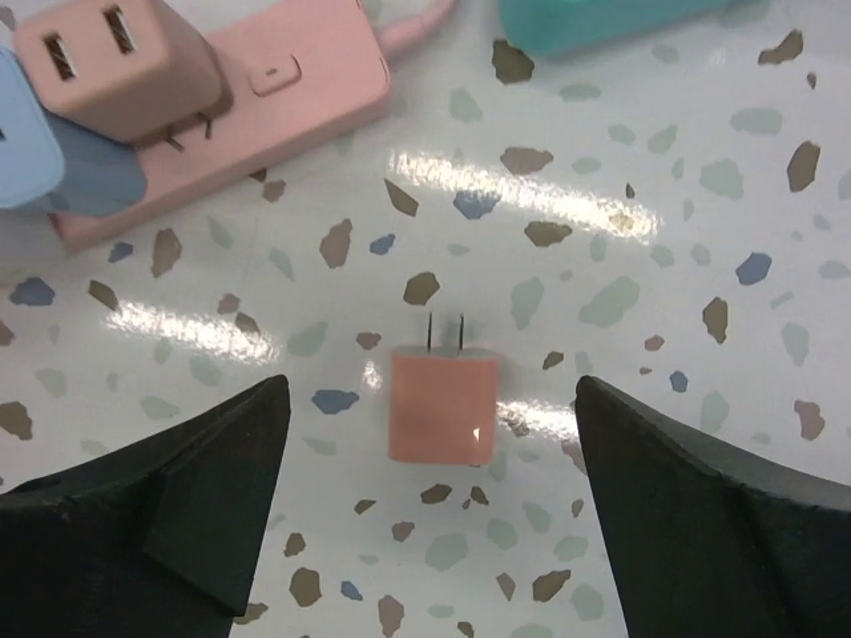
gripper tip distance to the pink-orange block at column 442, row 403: 2.1 in
